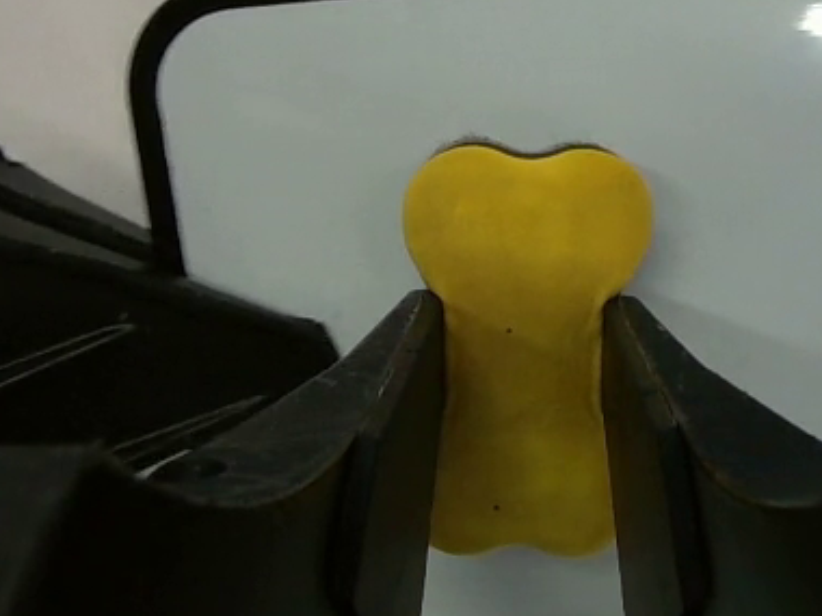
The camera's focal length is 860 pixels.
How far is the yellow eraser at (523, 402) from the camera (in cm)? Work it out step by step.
Real size ≈ 6.6 cm
Opposite edges: (521, 542), (528, 156)
Apparent size = √((528 - 521)² + (542 - 156)²) = 386 px
Depth = focal length · real size / apparent size = 860 · 6.6 / 386 = 14.7 cm
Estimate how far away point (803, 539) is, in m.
0.04
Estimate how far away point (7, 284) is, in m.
0.14
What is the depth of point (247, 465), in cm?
7.4
